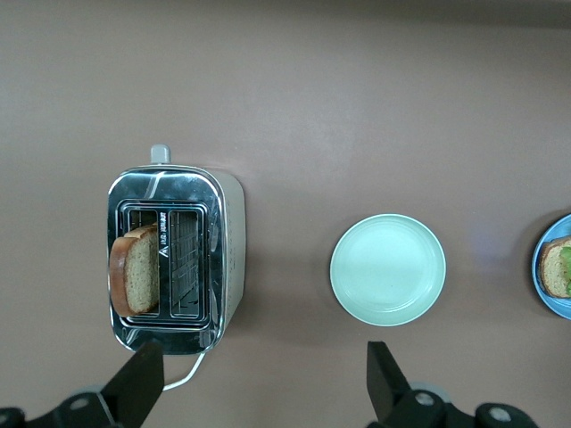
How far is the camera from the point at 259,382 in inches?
25.39

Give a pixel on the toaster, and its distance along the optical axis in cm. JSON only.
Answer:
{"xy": [228, 251], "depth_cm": 45.4}

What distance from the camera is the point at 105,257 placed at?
62.9 cm

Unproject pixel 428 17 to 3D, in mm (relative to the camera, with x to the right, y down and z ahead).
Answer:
(233, -333, 569)

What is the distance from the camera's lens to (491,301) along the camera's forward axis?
616 millimetres

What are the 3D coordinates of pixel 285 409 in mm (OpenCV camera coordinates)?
(-4, 363, 649)

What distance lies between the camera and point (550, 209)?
0.596 m

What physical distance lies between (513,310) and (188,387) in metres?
0.614

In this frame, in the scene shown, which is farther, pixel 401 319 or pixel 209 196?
pixel 401 319

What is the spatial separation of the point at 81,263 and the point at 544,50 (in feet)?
2.902

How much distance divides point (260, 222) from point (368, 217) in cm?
19.2

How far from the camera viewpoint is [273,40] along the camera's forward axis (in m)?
0.580

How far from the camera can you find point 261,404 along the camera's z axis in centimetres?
64.9

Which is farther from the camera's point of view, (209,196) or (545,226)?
(545,226)

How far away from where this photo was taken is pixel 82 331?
2.116 ft

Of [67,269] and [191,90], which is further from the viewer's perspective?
[67,269]

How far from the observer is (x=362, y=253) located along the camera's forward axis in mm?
607

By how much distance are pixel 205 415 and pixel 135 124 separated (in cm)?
55.4
